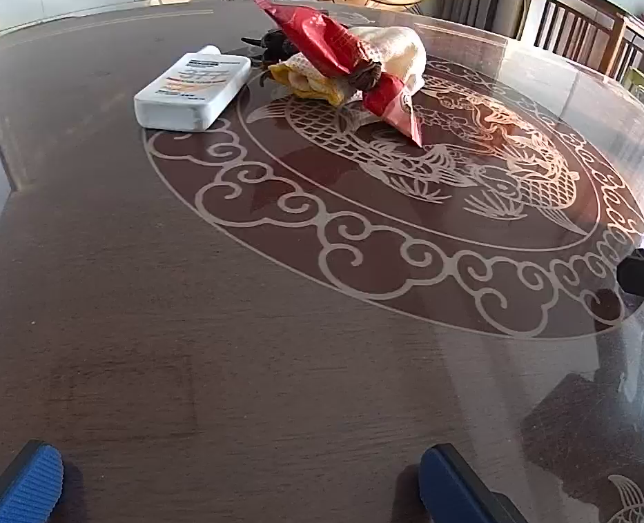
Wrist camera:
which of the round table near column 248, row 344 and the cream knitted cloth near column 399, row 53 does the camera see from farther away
The cream knitted cloth.
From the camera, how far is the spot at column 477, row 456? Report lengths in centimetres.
Approx. 12.3 centimeters.
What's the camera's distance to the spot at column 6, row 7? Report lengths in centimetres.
Approx. 176.3 centimeters.
